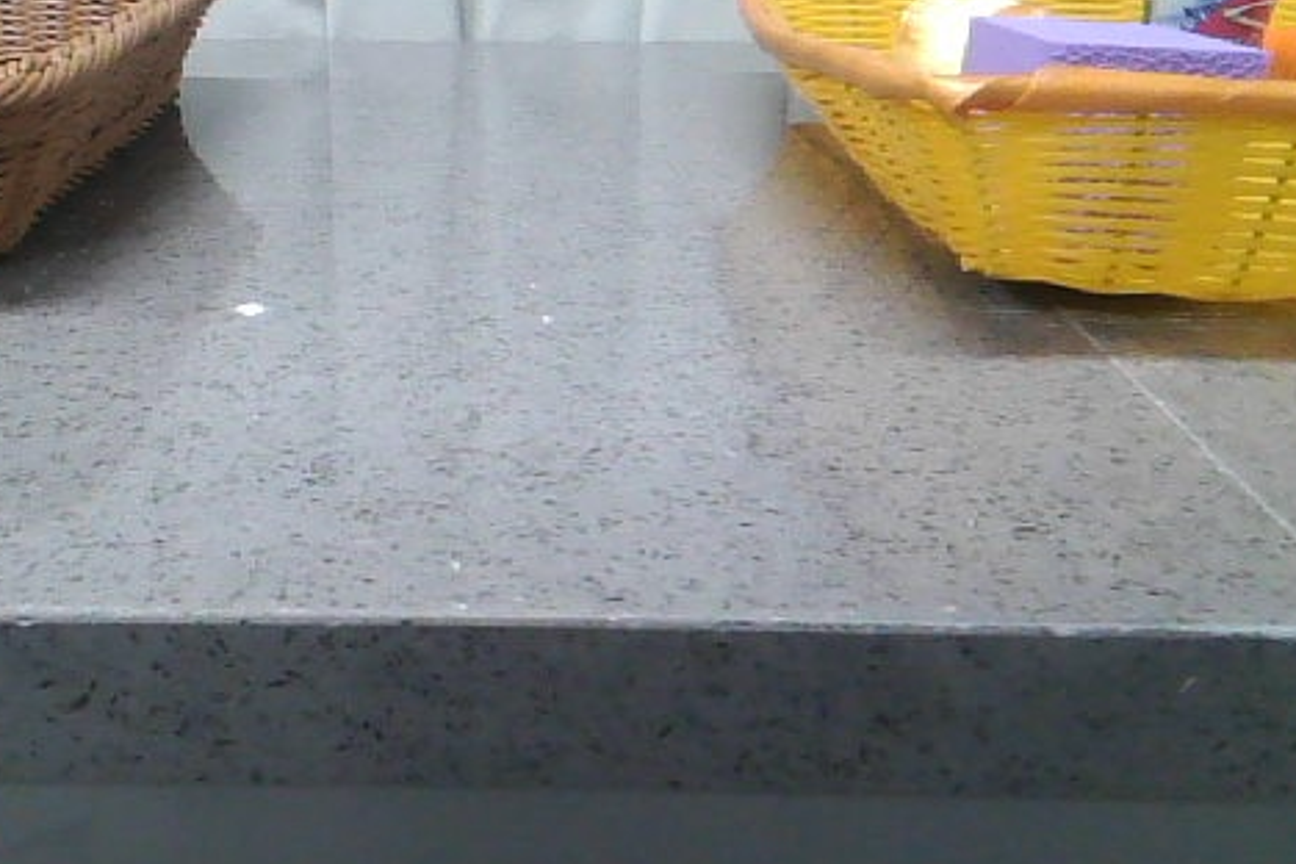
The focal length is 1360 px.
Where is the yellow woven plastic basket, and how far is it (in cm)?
(1178, 186), 34.1 cm
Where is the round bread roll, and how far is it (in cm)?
(934, 29), 58.7 cm
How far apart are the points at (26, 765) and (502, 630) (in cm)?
9.8
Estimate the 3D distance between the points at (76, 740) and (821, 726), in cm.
14.2
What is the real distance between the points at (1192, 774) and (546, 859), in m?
0.130
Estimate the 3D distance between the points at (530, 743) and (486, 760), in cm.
0.9
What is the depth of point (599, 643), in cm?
25.1
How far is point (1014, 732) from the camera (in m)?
0.257
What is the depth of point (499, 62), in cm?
84.6
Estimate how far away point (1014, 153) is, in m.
0.339
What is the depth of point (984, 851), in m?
0.294
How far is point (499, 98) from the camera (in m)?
0.857
